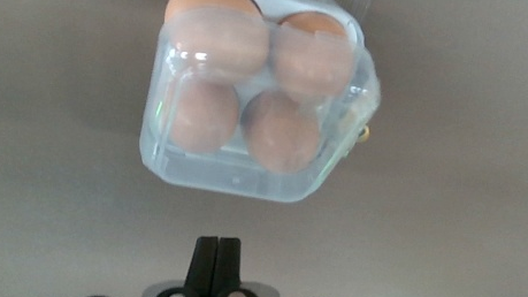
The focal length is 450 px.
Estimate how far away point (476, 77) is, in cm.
28.5
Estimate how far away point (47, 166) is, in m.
0.289
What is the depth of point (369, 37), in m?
0.264
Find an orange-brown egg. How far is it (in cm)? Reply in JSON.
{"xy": [282, 134], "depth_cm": 23.8}
